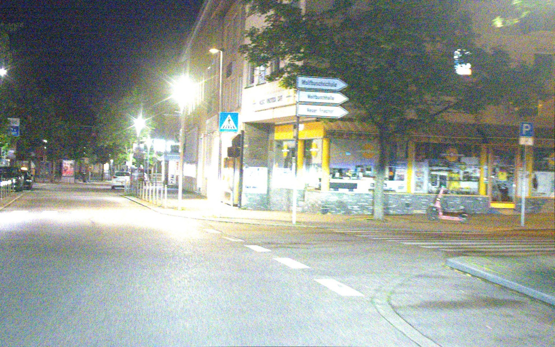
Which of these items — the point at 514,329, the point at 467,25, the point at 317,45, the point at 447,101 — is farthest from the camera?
the point at 447,101

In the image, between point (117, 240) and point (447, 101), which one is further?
point (447, 101)

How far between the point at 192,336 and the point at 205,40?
63.1 meters

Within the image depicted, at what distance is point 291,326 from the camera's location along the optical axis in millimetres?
8975

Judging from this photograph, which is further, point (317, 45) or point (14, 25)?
point (317, 45)

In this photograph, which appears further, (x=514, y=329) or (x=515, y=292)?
(x=515, y=292)

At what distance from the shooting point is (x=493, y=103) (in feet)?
92.0

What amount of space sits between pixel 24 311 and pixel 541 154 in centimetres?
2772

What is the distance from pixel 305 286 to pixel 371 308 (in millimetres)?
1800

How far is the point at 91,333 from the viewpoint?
8567 mm

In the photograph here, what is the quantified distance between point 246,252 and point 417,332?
804 cm

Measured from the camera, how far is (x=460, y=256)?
15816 mm

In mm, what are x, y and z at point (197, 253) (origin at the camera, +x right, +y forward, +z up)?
(-1270, 16189, -1360)

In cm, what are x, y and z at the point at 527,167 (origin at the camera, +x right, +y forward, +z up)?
(882, 3459, 10)

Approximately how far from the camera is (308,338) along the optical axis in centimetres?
840

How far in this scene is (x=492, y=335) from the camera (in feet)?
28.1

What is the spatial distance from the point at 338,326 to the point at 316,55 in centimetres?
1922

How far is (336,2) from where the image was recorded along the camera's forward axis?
104 feet

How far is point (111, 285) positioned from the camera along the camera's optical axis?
11815 millimetres

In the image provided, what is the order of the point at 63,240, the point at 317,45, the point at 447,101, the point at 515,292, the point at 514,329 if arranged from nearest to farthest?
the point at 514,329 < the point at 515,292 < the point at 63,240 < the point at 317,45 < the point at 447,101

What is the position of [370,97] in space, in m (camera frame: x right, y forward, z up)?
(2.62, 27.35, 1.98)

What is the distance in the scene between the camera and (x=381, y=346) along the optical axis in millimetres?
7973

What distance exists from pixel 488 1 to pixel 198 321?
2590 centimetres
